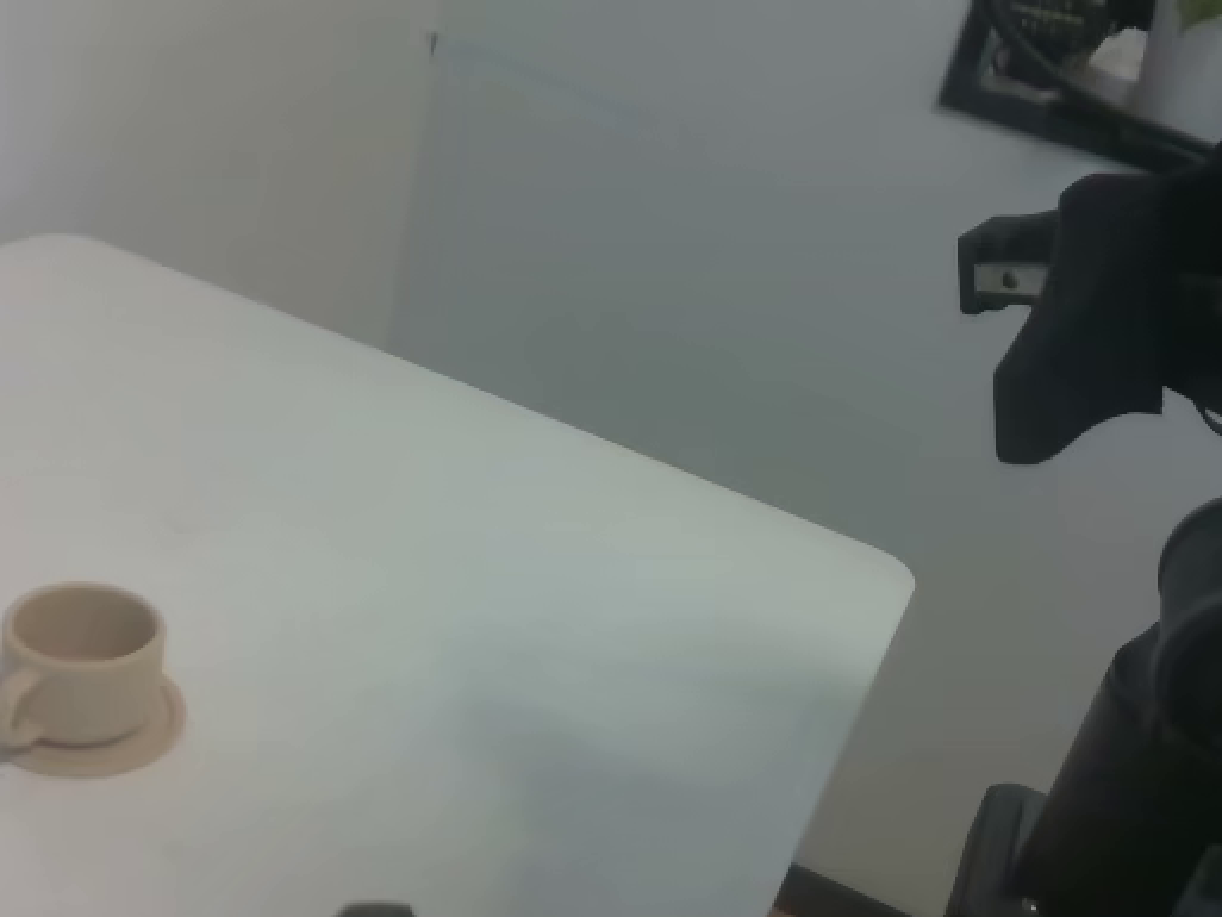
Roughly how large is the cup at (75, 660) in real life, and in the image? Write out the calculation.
Physical span ≈ 5.6 cm
Endpoints: (75, 584), (75, 746)
Span in pixels = 746 - 584 = 162 px
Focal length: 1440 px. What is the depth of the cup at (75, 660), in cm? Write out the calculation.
Depth = focal length · physical span / span in pixels = 1440 · 5.6 / 162 = 49.8 cm
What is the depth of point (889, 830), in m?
1.398
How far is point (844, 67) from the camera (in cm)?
105.8
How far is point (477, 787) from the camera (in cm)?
53.6
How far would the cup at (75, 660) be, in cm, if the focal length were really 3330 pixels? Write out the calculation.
Depth = focal length · physical span / span in pixels = 3330 · 5.6 / 162 = 115.1 cm
